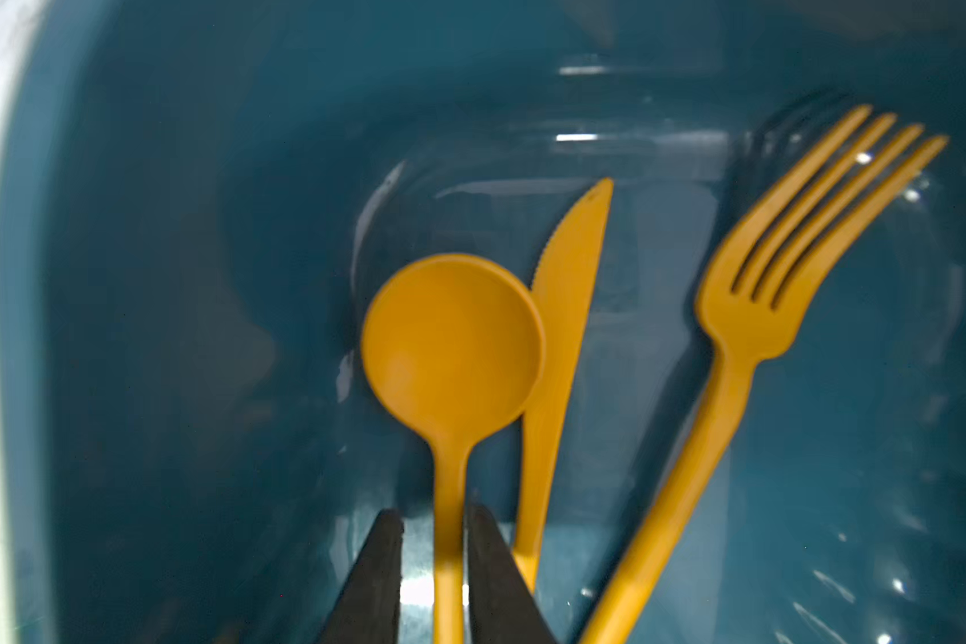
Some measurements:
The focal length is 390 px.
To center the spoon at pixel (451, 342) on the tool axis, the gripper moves 0.6 cm right and 4.5 cm up.
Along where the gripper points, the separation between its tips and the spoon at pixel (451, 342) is 0.9 cm.
